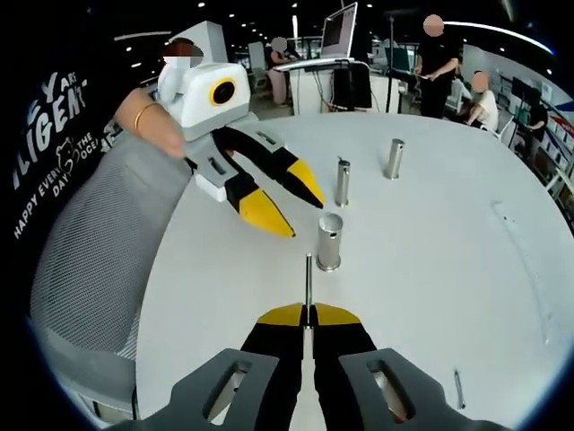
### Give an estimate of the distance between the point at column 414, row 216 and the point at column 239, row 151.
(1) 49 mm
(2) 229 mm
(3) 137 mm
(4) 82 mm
(2) 229 mm

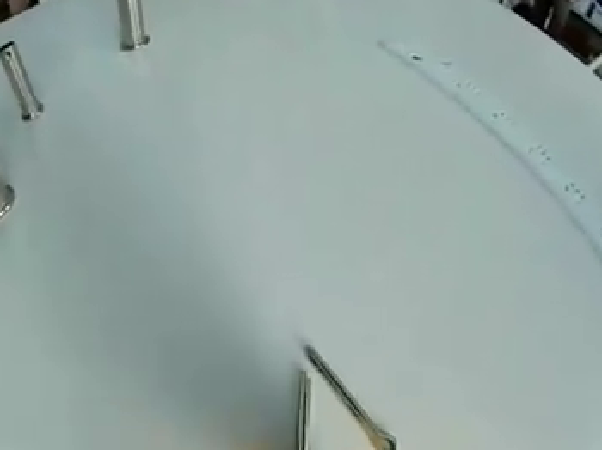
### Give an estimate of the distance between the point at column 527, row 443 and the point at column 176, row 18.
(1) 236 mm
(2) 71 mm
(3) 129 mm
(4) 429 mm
(4) 429 mm

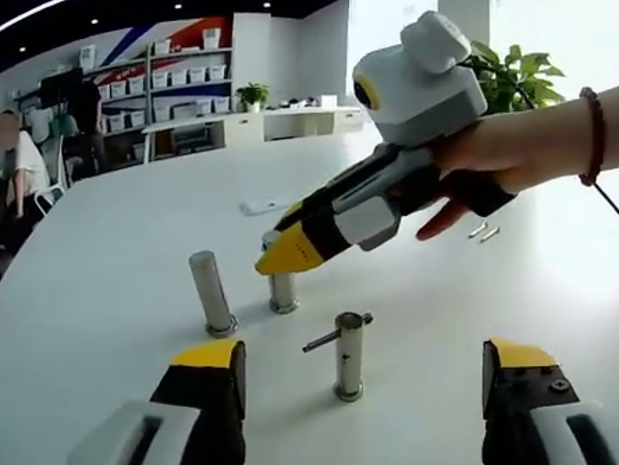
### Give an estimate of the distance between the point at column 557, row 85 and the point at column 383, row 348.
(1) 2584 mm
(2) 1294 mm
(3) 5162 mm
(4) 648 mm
(1) 2584 mm

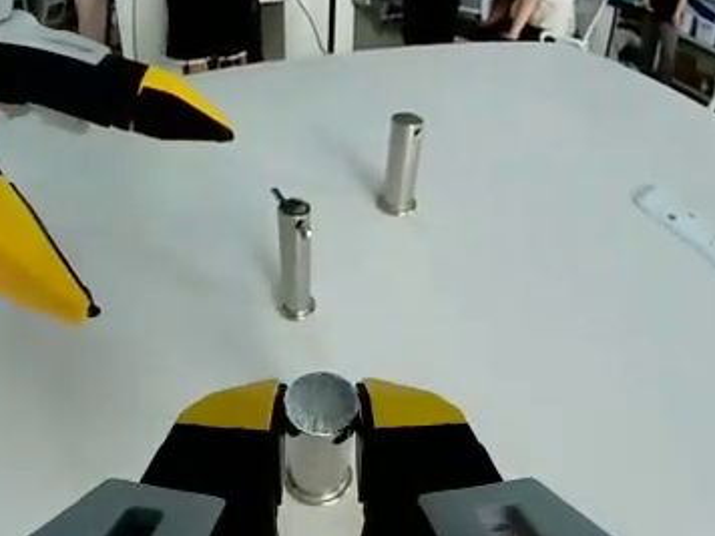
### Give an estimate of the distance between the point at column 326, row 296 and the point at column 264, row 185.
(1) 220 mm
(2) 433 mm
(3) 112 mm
(3) 112 mm

